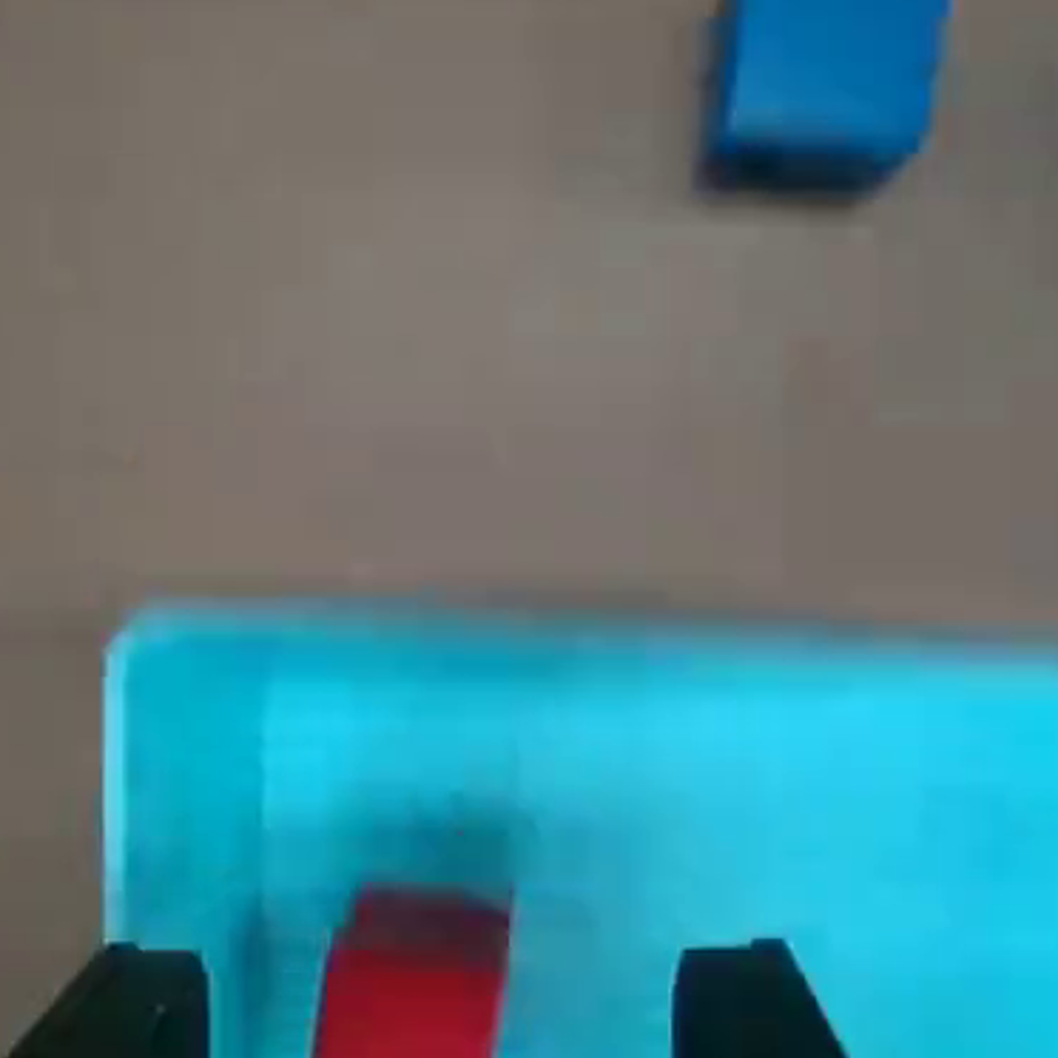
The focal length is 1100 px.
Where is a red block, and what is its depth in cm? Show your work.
Pixel: (413, 999)
Opposite edges: (323, 991), (497, 1019)
Size in pixels = sqrt((497 - 323)**2 + (1019 - 991)**2) = 176 px
Real size ~ 4.7 cm
Depth = focal length * real size / size in pixels = 1100 * 4.7 / 176 = 29.4 cm
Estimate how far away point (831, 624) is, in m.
0.327
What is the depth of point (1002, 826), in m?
0.334
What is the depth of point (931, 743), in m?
0.330
